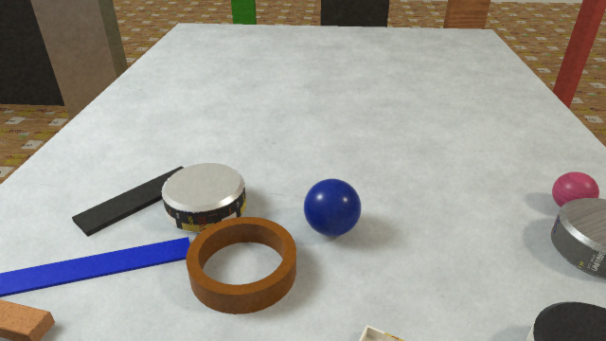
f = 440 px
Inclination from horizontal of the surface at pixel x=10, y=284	0 deg
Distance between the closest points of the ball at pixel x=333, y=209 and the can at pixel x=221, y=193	6.6 centimeters
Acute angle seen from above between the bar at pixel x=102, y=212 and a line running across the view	47 deg
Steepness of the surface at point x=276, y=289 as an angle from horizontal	90 deg
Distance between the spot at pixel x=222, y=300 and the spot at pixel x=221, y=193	12.1 centimeters
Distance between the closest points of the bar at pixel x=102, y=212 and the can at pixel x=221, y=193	0.8 centimeters
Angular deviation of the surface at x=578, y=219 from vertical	90 deg
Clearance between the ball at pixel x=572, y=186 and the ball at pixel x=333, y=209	21.2 centimeters
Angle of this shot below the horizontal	34 deg
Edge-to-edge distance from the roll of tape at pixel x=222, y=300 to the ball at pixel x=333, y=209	2.4 centimeters
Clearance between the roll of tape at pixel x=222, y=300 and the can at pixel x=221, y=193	1.2 centimeters
